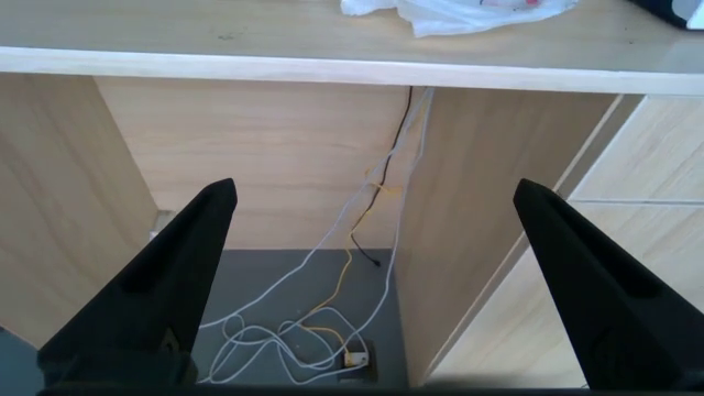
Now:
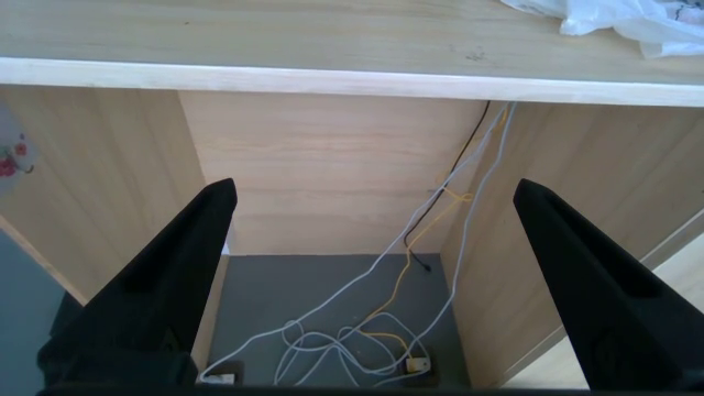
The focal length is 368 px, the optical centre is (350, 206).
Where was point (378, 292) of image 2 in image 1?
[324, 286]
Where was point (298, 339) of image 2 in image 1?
[238, 332]
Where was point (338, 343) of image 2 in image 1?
[276, 337]
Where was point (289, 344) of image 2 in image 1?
[228, 338]
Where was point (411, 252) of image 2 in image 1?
[359, 247]
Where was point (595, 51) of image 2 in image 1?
[345, 24]
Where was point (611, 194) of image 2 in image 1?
[489, 181]
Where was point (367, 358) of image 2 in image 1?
[305, 352]
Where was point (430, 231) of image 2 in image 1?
[377, 225]
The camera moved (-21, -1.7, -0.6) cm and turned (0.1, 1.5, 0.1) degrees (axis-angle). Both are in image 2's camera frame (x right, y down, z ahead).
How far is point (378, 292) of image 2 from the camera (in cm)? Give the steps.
Match in image 1: (324, 286)
Lens distortion: small
With the camera's turn undone = (324, 286) rotated by (-0.1, -1.5, -0.1) degrees = (314, 287)
Parallax in x = 314 − 378 = -64 px
Pixels from centre = 314 − 350 = -36 px
Depth = (focal length × move right − pixels from centre × move ahead) / parallax = (368 × (-21) − (-36) × (-0.6)) / (-64) = (-7728 − 21.6) / (-64) = -7749.6 / (-64) = 121.1 cm
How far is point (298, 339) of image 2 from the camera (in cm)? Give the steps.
Match in image 1: (238, 332)
Lens distortion: small
With the camera's turn undone = (238, 332) rotated by (-0.1, -1.5, -0.1) degrees = (228, 334)
Parallax in x = 228 − 298 = -70 px
Pixels from centre = 228 − 350 = -122 px
Depth = (focal length × move right − pixels from centre × move ahead) / parallax = (368 × (-21) − (-122) × (-0.6)) / (-70) = (-7728 − 73.2) / (-70) = -7801.2 / (-70) = 111.4 cm
